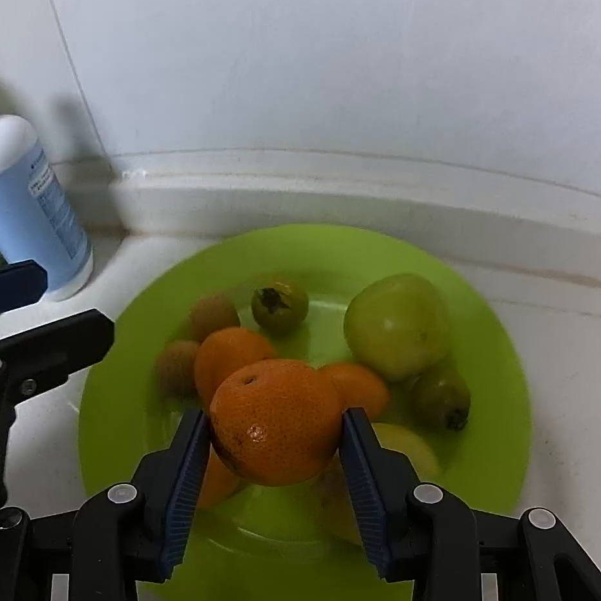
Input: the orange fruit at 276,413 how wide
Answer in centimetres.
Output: 3.7 centimeters
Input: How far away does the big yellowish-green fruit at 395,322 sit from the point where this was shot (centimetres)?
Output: 16.2 centimeters
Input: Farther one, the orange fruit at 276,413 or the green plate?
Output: the green plate
